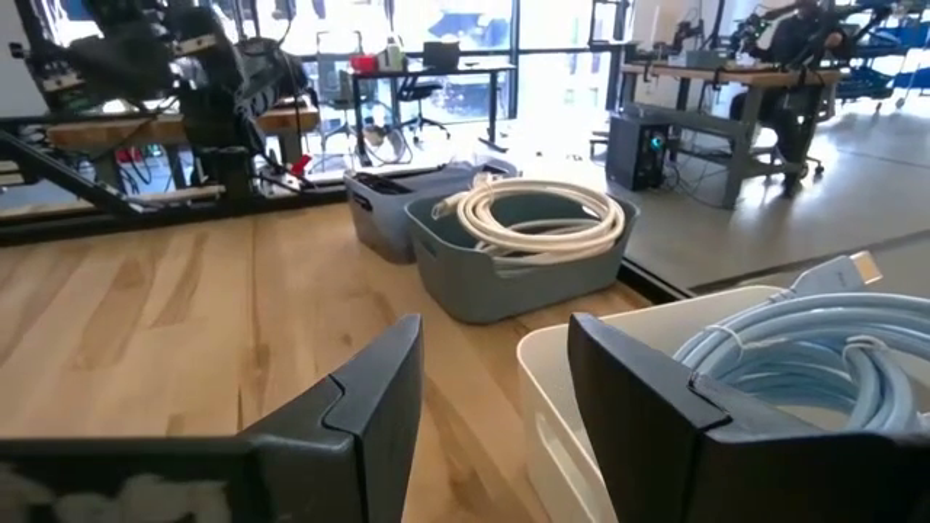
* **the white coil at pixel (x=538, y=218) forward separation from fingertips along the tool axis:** 38.5cm
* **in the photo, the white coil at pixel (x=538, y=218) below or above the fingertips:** above
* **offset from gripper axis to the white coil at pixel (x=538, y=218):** 7.0cm to the right, 7.7cm down
